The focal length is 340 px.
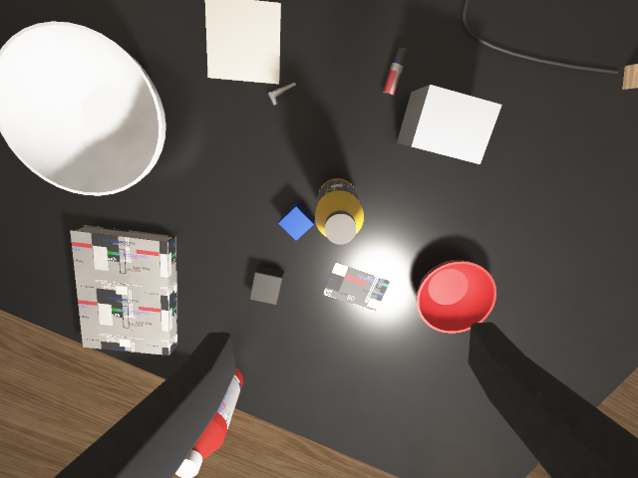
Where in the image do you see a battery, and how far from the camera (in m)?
[395,71], 0.393 m

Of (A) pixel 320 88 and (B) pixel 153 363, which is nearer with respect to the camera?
(A) pixel 320 88

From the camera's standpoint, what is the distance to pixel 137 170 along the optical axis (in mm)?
426

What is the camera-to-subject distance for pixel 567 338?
1.689 ft

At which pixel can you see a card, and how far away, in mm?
[356,287], 497 mm

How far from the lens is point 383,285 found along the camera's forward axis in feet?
1.62

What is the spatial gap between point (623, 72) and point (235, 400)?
2.216 ft

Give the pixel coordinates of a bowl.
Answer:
(456, 296)

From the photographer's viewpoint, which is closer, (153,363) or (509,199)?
(509,199)

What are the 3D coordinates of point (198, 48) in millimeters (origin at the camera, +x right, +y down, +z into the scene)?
(-138, -221, 407)

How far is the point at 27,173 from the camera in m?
0.46

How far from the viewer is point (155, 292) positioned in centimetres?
48.1

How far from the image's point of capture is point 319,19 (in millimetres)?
392

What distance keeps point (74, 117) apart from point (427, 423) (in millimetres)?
683

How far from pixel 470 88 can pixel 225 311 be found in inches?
17.69

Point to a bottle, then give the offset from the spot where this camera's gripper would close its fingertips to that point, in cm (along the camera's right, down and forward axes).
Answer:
[339,210], offset (0.7, -7.3, 18.4)

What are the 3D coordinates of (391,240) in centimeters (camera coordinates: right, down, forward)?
(10.3, 0.2, 47.3)

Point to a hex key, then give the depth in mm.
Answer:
[280,92], 413 mm

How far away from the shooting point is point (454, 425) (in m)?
0.58

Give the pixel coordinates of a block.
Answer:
(449, 122)

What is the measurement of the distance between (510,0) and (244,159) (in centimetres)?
36.5

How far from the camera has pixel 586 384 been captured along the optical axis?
542 mm

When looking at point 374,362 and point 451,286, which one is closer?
point 451,286
